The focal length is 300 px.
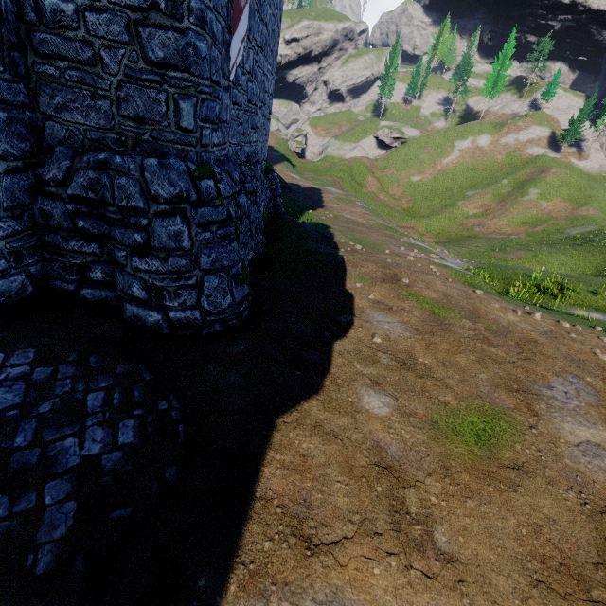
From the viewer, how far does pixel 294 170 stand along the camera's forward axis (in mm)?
49219

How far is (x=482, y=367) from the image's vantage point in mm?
6430

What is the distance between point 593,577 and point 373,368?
3.49 meters

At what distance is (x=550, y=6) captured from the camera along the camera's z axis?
6831cm

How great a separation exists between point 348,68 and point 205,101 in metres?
94.8

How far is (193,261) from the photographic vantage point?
5.26m

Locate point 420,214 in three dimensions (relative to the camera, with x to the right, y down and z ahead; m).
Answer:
(21.20, -15.92, 54.50)

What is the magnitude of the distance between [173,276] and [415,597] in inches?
204

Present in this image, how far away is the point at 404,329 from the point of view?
7195mm

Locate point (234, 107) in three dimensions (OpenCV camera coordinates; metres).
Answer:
(-1.64, -4.68, 7.25)

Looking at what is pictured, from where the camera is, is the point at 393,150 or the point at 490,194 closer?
the point at 490,194

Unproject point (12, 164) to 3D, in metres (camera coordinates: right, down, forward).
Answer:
(-4.70, -2.24, 4.90)

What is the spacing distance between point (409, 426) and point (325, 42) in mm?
97277

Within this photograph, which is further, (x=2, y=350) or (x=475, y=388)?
(x=475, y=388)

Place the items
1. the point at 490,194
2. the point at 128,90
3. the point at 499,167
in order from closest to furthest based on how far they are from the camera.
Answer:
the point at 128,90
the point at 490,194
the point at 499,167

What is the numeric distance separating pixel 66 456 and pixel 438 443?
4777 millimetres

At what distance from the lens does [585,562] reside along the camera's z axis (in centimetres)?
345

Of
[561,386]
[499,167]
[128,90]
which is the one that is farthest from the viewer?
[499,167]

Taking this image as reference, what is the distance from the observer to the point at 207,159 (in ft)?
19.7

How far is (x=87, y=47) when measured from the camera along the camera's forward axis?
4.70m

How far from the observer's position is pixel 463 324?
7.96 metres

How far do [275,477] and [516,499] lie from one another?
3.18m
